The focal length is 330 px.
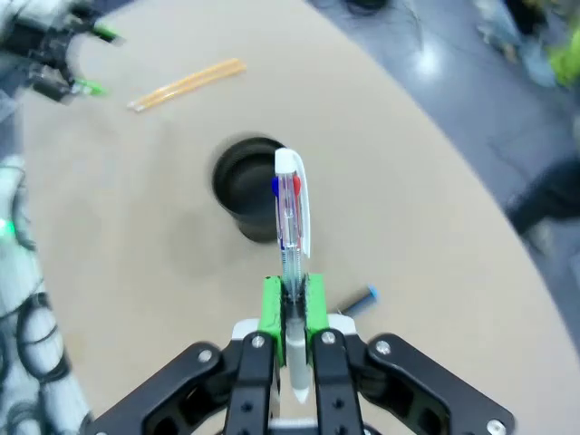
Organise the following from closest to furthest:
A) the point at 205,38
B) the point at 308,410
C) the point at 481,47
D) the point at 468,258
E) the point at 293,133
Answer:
the point at 308,410 < the point at 468,258 < the point at 293,133 < the point at 205,38 < the point at 481,47

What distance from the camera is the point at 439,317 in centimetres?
33.7

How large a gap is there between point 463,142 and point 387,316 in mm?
1315

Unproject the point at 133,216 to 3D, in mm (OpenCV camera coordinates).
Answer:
(-204, -10, 395)

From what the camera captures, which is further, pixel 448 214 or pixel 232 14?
pixel 232 14

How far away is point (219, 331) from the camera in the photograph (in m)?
0.348

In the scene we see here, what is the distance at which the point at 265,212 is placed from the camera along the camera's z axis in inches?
11.93

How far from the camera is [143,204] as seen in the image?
1.307 feet

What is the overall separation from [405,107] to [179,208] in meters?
0.330

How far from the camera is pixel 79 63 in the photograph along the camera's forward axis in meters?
0.501

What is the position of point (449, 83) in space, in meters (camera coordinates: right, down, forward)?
(0.820, -0.723, 1.451)

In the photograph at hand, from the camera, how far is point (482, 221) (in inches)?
14.38

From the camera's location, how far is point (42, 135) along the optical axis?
1.494 feet

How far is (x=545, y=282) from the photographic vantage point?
112.6 cm

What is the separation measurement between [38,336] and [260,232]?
20.87 inches

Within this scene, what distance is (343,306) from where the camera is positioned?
0.346 meters

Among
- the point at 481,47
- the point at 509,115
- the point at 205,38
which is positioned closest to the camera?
the point at 205,38

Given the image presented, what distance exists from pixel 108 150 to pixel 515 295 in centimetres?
59.1

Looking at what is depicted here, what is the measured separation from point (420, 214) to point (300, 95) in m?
0.225

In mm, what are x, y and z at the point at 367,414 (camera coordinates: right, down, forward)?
(84, 208, 310)

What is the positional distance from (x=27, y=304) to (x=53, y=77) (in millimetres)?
467

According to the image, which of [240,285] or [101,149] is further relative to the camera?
[101,149]

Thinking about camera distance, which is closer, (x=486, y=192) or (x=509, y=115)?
(x=486, y=192)
